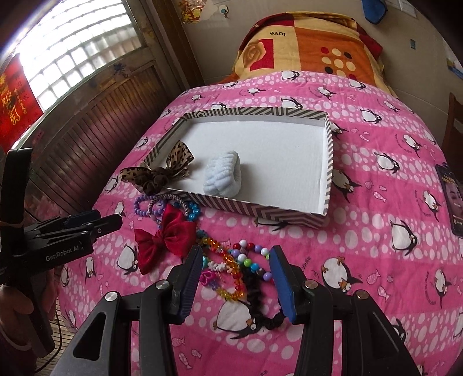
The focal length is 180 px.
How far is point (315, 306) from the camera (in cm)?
6.0
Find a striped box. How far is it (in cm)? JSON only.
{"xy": [278, 214], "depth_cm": 20.1}
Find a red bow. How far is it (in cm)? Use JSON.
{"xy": [176, 235], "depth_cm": 22.7}
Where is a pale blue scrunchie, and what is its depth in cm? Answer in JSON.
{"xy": [222, 175], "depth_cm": 22.5}
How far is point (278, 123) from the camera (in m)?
0.329
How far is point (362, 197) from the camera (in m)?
0.205
